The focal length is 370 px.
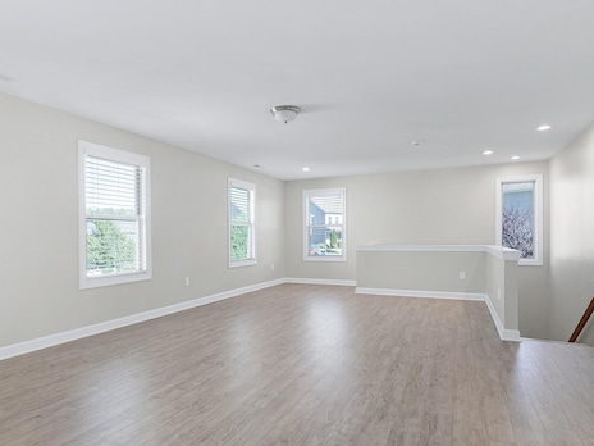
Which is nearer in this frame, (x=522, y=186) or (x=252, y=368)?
(x=252, y=368)

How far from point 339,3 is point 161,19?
1.10 metres

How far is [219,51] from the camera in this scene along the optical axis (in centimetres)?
280

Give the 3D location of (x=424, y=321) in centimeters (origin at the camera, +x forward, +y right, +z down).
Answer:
(495, 168, 130)

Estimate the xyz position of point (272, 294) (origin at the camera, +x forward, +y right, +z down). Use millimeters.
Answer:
(7178, -491, 1387)

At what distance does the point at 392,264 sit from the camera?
7.10 m

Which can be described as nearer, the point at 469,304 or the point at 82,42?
the point at 82,42

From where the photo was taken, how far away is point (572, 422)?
7.41ft

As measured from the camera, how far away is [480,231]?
7.45 metres

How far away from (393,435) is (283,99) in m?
3.04

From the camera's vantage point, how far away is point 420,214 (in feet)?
25.9

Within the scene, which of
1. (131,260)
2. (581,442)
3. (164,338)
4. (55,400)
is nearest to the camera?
(581,442)

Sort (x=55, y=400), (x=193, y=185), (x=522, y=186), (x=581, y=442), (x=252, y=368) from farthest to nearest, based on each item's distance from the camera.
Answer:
(x=522, y=186) > (x=193, y=185) > (x=252, y=368) > (x=55, y=400) > (x=581, y=442)

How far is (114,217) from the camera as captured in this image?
461 centimetres

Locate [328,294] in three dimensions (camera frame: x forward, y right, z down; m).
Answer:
(7.17, 0.60, 1.38)

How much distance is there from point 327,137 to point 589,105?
2.90 m

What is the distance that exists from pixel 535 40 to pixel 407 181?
532 centimetres

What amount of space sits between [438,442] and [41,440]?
7.23 ft

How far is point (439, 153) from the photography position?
6292mm

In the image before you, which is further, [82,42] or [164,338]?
[164,338]

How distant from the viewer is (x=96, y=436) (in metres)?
2.04

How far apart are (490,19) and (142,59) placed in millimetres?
2437

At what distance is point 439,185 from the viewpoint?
7747 millimetres
